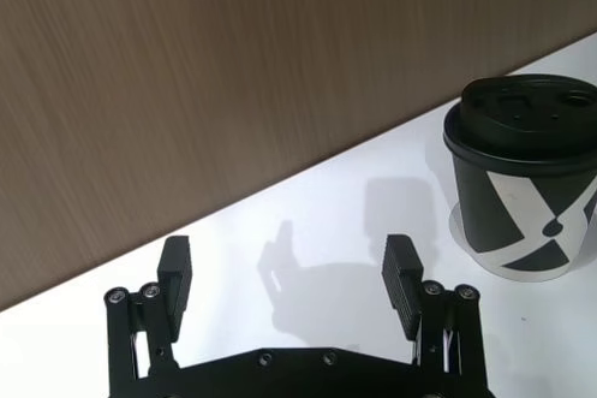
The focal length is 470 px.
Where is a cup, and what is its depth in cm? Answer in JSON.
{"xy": [535, 176], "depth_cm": 22.6}
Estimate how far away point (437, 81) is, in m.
0.48
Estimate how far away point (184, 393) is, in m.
0.11
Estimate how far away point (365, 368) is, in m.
0.12
